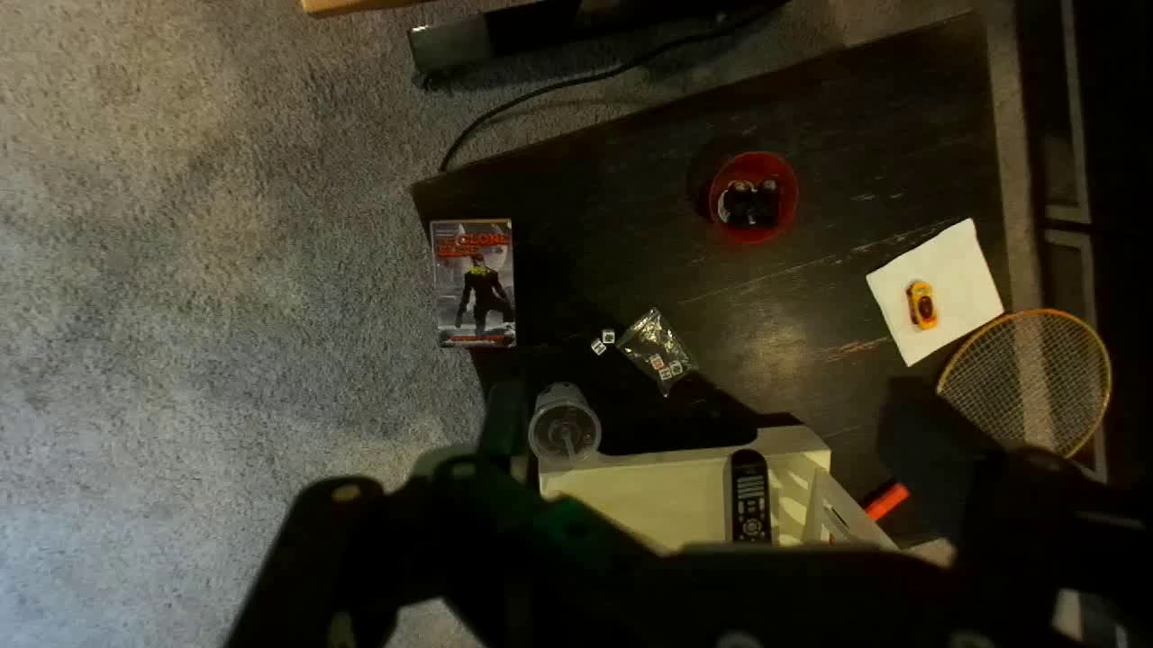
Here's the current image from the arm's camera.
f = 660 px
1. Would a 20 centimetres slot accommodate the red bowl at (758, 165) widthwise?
Yes
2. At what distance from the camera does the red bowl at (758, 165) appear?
86 centimetres
